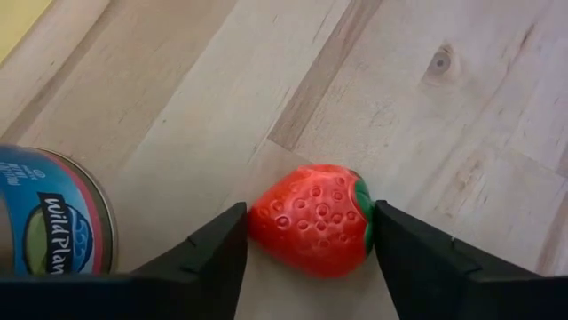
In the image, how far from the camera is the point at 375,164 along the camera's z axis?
0.381ft

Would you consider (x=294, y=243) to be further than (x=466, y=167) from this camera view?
No

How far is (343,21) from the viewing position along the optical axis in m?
0.125

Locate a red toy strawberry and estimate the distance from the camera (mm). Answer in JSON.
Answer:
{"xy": [310, 232], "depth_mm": 94}

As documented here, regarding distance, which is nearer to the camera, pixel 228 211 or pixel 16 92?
pixel 228 211

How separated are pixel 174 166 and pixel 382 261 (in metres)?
0.086

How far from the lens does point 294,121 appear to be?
119mm

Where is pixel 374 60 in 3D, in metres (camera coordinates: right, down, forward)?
(0.038, -0.044, 0.123)

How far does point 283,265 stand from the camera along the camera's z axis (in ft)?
0.363

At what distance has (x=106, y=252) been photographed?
0.346ft

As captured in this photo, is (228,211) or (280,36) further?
(280,36)

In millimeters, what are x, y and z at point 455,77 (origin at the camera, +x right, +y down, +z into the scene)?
(72, -36, 122)

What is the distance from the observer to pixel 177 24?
125 mm

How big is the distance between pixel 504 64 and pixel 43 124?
196 millimetres

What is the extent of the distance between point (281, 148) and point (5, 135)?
0.373ft

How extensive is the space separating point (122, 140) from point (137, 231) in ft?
0.122

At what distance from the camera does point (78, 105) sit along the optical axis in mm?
119

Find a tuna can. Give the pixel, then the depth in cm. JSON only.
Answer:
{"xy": [53, 218], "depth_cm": 8.7}

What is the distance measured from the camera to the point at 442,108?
120mm
